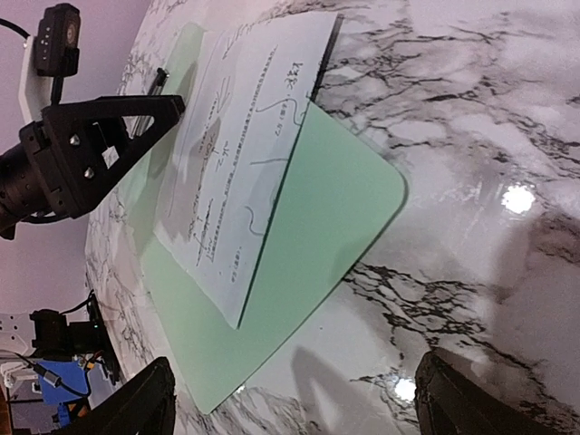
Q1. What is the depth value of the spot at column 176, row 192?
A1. 24.2 centimetres

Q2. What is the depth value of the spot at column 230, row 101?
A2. 19.9 centimetres

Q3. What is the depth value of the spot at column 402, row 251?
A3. 11.0 centimetres

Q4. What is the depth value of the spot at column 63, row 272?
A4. 58.0 centimetres

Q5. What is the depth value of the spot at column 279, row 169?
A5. 16.0 centimetres

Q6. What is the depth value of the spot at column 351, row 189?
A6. 12.9 centimetres

